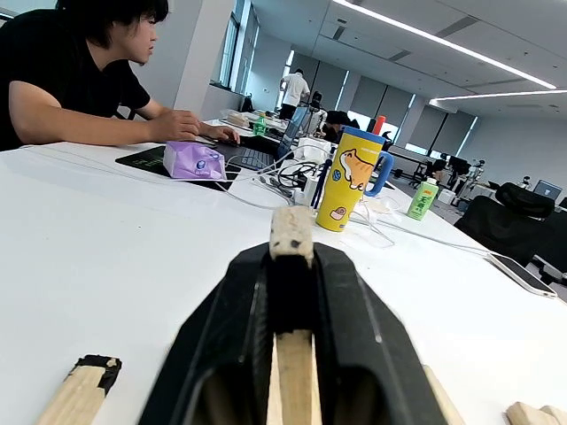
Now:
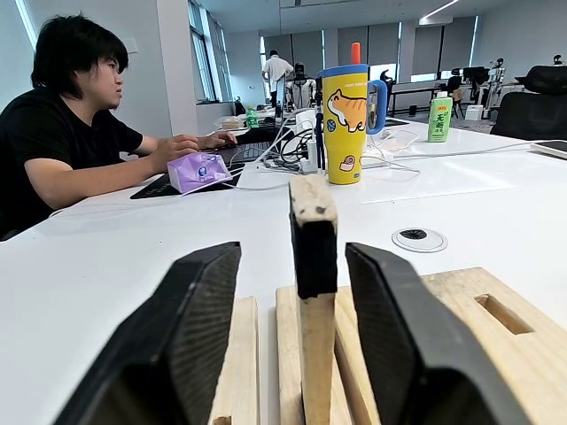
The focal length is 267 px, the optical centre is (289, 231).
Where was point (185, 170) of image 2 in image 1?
[184, 157]
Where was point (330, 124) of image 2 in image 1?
[336, 174]
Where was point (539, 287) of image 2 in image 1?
[467, 397]
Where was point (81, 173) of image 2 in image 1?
[69, 114]
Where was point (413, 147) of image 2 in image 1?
[393, 215]
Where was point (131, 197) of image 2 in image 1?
[116, 159]
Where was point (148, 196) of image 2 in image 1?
[134, 165]
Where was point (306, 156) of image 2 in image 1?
[301, 187]
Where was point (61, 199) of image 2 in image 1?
[36, 135]
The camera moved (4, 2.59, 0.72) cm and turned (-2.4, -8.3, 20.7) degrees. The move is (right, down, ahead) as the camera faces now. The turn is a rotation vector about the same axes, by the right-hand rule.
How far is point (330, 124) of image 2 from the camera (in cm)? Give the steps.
Same point in image 1: (336, 174)
Lens distortion: small
Without the rotation = (336, 174) rotated by (2.4, 8.3, -20.7) degrees = (350, 140)
Shift in x = 350 - 330 = 20 px
Pixels from centre = 350 - 289 = 61 px
Depth = (focal length × move right - pixels from centre × move ahead) / shift = (267 × 4 - 61 × 0.72) / 20 = (1068 - 43.92) / 20 = 1024.08 / 20 = 51.2 cm
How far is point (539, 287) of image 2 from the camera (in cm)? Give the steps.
Same point in image 1: (467, 397)
Lens distortion: small
Without the rotation = (467, 397) rotated by (2.4, 8.3, -20.7) degrees = (577, 315)
Shift in x = 577 - 539 = 38 px
Pixels from centre = 577 - 289 = 288 px
Depth = (focal length × move right - pixels from centre × move ahead) / shift = (267 × 4 - 288 × 0.72) / 38 = (1068 - 207.36) / 38 = 860.64 / 38 = 22.6 cm
